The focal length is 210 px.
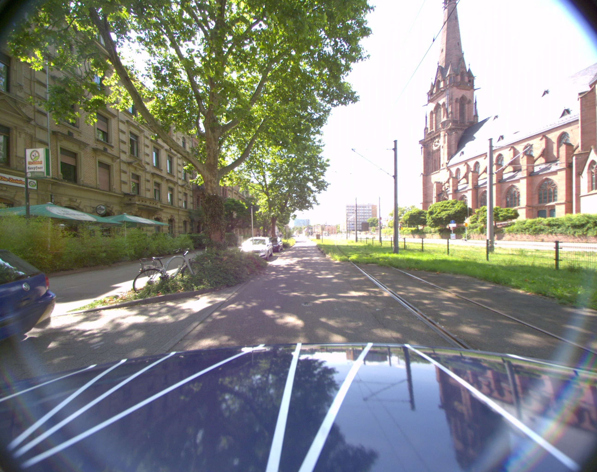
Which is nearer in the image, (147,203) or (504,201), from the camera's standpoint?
(147,203)

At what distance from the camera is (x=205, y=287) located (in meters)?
5.90

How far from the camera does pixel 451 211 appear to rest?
4032cm

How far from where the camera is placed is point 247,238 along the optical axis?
1425 inches

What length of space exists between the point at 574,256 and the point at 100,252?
85.6ft

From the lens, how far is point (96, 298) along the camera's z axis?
5712 millimetres

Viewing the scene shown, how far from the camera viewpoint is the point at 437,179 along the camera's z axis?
2607 inches

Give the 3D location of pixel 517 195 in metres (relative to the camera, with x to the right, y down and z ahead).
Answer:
(43.50, -8.53, 41.91)

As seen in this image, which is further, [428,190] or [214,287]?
[428,190]

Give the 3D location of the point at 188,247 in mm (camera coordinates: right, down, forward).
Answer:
(-9438, 746, 17846)

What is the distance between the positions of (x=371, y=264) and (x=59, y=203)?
19351mm

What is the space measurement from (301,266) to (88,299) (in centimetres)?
790

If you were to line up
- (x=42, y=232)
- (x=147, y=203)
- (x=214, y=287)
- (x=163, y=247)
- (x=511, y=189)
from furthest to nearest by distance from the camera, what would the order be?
(x=511, y=189)
(x=147, y=203)
(x=163, y=247)
(x=42, y=232)
(x=214, y=287)

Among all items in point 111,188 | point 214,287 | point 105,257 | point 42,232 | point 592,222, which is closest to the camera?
point 214,287

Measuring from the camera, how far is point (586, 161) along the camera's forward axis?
27.1m

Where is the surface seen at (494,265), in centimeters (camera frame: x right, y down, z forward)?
(861, 118, 925)

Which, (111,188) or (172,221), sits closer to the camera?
(111,188)

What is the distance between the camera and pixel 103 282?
7551 millimetres

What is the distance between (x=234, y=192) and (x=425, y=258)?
144 feet

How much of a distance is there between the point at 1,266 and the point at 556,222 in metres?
41.0

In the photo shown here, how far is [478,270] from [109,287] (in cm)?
1318

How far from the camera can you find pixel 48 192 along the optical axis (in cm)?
1263

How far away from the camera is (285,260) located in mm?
14080
